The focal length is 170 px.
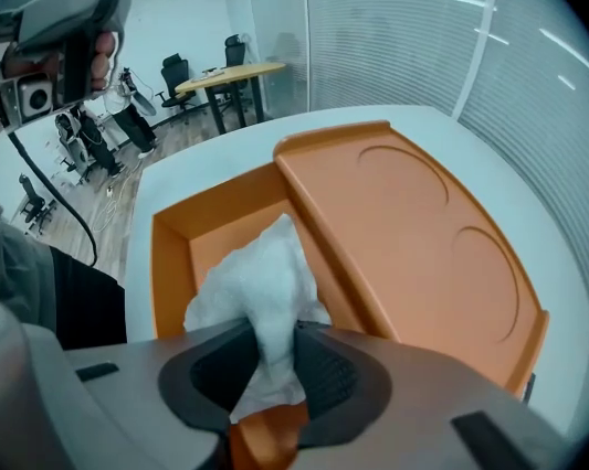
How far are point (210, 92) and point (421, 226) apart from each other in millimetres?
1719

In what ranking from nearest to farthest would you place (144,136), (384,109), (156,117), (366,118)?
(366,118) < (384,109) < (144,136) < (156,117)

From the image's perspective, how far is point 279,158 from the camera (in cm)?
13.7

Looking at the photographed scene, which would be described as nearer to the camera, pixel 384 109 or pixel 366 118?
pixel 366 118

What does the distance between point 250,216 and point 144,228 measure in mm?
165

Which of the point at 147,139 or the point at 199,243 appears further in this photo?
the point at 147,139

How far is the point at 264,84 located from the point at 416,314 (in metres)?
2.55

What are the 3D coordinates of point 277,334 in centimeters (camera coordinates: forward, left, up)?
(9.0, 0.9, -5.9)

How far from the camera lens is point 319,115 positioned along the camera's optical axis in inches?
13.51

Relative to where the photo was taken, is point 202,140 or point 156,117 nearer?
point 202,140

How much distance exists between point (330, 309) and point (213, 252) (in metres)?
0.13

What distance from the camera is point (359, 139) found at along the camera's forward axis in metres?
0.15

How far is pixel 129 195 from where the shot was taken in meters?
1.36

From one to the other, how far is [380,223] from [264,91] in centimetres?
256.4

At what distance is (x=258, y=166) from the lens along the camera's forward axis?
0.803 feet

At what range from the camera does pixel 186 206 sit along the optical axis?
0.14m

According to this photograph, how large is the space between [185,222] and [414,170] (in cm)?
22.5

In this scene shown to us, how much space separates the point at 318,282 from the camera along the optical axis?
0.15 meters

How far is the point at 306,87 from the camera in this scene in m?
1.12

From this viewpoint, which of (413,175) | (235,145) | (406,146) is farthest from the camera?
(235,145)

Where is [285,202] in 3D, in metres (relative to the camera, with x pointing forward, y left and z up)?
(0.194, 0.010, 0.038)

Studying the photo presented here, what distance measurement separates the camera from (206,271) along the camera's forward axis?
152 mm

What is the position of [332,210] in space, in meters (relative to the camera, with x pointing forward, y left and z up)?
(0.109, -0.025, 0.016)
